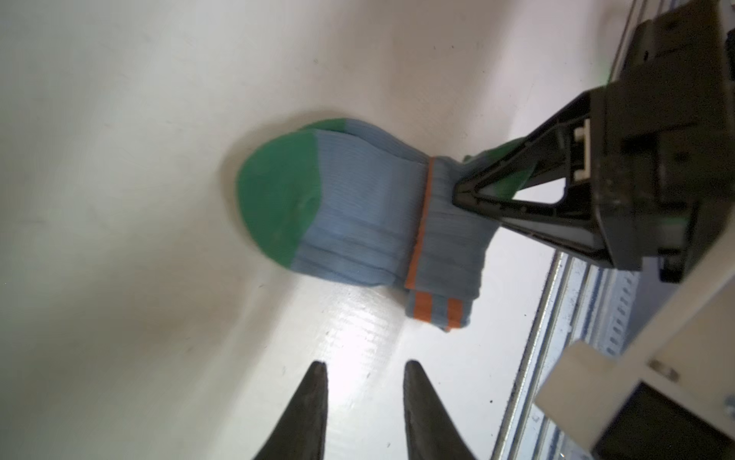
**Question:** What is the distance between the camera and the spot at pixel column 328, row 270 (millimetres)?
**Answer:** about 152 mm

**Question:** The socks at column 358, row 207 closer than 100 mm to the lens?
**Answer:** no

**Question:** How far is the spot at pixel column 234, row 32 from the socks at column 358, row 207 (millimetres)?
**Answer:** about 112 mm

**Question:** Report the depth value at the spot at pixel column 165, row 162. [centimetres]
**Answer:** about 13 cm

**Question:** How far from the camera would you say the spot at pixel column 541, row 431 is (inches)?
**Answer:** about 9 in

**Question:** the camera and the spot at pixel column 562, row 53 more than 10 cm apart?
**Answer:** yes

